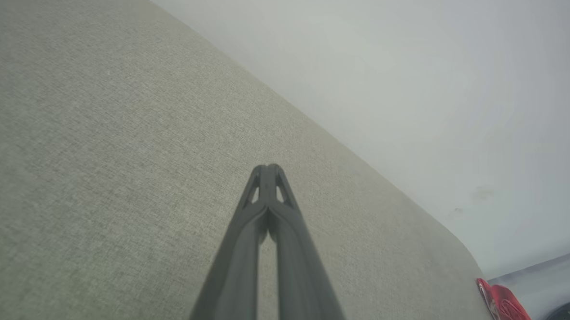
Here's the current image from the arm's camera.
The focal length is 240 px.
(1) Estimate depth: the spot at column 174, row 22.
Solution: Somewhere near 380 mm.
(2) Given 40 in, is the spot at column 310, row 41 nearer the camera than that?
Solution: yes
